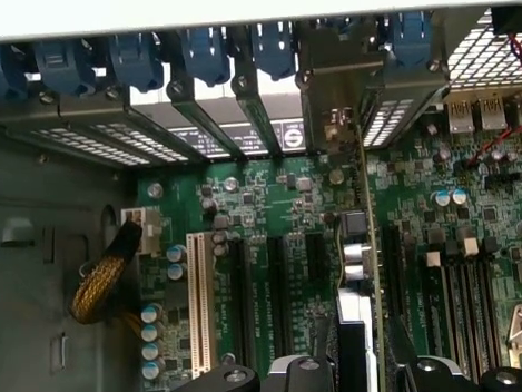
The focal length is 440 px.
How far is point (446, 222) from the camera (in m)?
0.241
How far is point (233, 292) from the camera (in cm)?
23.3
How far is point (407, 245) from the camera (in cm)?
23.9
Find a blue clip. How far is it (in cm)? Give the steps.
Position in the image: (208, 54)
Opposite edges: (185, 61), (225, 51)
Span in the image = sqrt((225 - 185)^2 + (61 - 51)^2) = 41 px
Real span ≈ 1.2 cm
Depth = focal length * real span / span in the image = 440 * 1.2 / 41 = 12.9 cm
